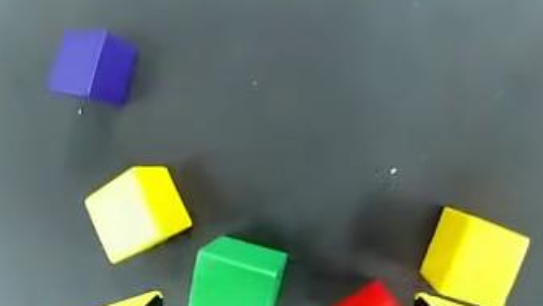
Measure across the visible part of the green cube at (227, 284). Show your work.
Actual size ≈ 3.2 cm
Endpoints: (192, 274), (277, 299)
Apparent size = sqrt((277 - 192)^2 + (299 - 274)^2) = 89 px
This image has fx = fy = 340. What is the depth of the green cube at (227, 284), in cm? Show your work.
Distance from the camera = focal length * actual size / apparent size = 340 * 3.2 / 89 = 12.2 cm
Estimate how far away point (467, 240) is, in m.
0.107
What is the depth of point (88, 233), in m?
0.160
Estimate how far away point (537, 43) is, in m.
0.128
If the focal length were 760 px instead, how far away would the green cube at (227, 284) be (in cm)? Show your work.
Distance from the camera = focal length * actual size / apparent size = 760 * 3.2 / 89 = 27.3 cm
